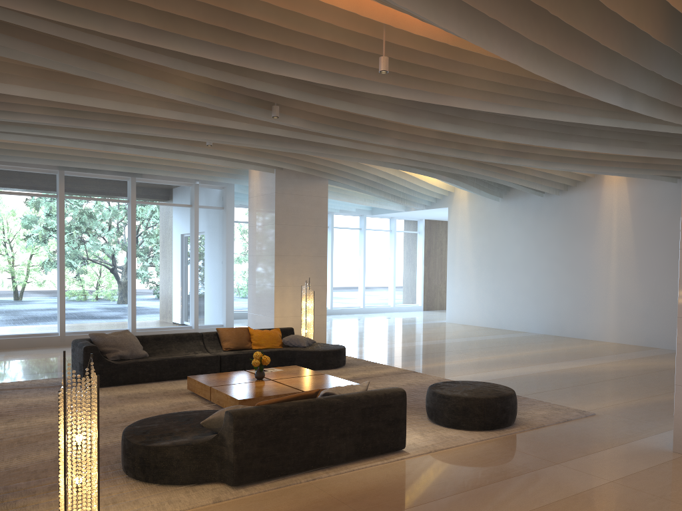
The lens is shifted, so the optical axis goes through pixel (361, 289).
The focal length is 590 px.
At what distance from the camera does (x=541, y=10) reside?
501 centimetres

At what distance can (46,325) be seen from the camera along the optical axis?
11.9 meters

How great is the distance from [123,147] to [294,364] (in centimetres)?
457

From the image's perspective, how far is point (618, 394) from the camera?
7.93 m

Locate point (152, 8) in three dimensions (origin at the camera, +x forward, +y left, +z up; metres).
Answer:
(4.75, 1.68, 2.26)

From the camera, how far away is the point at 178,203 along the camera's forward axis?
43.6 feet

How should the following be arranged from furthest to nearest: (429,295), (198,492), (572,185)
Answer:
(429,295) → (572,185) → (198,492)

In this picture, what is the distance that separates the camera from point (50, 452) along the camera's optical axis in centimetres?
515

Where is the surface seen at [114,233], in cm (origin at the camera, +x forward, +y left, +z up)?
(1257, 526, 119)

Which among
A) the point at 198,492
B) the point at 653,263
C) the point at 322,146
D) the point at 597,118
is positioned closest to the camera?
the point at 198,492

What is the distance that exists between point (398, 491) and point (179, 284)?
33.4 feet

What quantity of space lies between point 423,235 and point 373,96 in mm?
15647

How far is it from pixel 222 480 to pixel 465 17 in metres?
4.06

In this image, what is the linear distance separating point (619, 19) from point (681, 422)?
3.73m

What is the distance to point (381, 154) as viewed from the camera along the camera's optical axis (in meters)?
10.1

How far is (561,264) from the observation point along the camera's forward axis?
1469 centimetres

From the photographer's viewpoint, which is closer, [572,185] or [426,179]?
[572,185]

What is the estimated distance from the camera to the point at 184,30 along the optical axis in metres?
4.92

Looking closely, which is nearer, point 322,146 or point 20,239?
point 322,146

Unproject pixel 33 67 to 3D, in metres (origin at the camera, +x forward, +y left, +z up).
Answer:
(6.37, 3.54, 2.40)

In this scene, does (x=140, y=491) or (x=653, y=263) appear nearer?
(x=140, y=491)

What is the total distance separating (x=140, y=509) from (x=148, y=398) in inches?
137

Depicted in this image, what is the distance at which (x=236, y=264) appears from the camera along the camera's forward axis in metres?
18.4
